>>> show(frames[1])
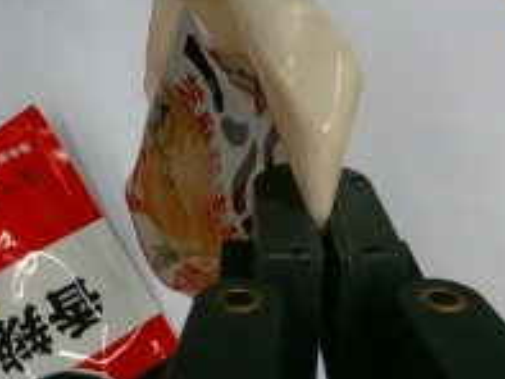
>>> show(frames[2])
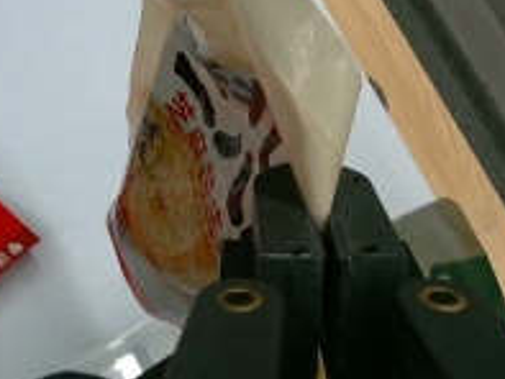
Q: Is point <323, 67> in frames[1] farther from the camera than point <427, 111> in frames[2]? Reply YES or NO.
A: NO
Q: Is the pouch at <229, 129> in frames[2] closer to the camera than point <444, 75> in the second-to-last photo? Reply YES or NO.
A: YES
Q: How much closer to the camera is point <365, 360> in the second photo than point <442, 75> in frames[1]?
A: 30.3 cm
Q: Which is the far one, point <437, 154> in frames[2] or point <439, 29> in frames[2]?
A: point <439, 29> in frames[2]
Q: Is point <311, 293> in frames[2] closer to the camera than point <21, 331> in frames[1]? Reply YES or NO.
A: YES
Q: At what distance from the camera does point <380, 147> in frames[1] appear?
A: roughly 35.5 cm
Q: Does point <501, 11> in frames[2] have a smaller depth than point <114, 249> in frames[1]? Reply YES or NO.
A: NO
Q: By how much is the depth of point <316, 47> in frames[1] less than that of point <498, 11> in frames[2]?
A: 148.1 cm
